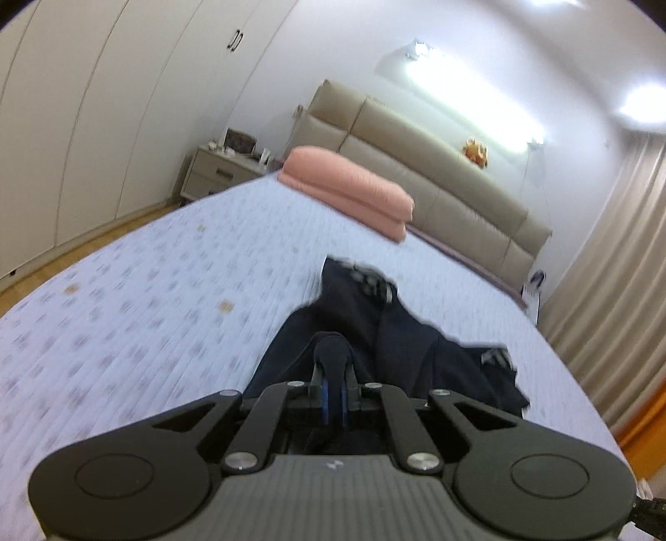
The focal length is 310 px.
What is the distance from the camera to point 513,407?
0.516m

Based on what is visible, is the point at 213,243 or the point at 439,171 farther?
the point at 439,171

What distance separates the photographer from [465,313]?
1005 millimetres

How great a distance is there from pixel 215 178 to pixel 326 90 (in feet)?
2.834

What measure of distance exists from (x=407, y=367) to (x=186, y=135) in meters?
1.751

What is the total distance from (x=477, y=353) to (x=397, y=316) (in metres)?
0.198

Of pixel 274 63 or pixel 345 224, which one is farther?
pixel 274 63

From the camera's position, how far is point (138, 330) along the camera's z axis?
288mm

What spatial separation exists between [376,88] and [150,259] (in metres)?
1.982

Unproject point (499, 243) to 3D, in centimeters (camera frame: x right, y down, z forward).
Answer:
(115.6, -35.3, 193.0)

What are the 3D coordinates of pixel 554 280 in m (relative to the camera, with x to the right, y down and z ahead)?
(1.934, -0.116, 2.229)

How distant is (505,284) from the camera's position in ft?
6.635

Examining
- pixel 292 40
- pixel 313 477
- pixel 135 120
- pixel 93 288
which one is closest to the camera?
pixel 313 477

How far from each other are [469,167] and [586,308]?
1.381m

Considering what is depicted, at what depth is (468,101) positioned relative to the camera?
5.642 ft

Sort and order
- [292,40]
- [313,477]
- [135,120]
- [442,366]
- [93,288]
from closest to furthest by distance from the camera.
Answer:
[313,477] → [93,288] → [442,366] → [135,120] → [292,40]

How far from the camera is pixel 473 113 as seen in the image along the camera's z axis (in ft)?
5.755

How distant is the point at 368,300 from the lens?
0.538 meters

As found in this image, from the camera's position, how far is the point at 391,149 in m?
1.743

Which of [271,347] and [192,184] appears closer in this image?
[271,347]

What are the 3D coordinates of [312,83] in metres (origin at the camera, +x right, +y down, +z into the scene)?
(-0.146, -1.429, 1.758)

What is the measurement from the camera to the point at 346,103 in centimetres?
163.5

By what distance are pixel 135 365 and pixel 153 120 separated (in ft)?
4.513
